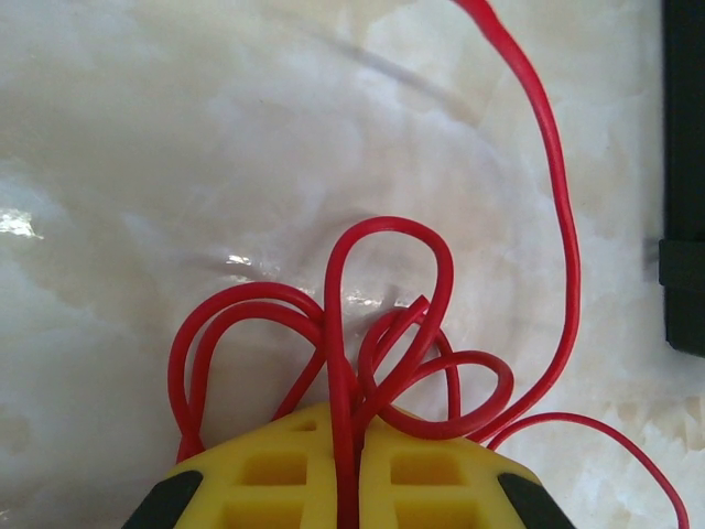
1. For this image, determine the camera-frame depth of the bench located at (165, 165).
Roughly 76 mm from the viewpoint.
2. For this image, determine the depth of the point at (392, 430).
Roughly 79 mm from the viewpoint.
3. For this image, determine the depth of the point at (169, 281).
Roughly 79 mm from the viewpoint.
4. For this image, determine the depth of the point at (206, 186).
Roughly 80 mm from the viewpoint.
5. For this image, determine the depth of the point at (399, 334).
Roughly 96 mm from the viewpoint.
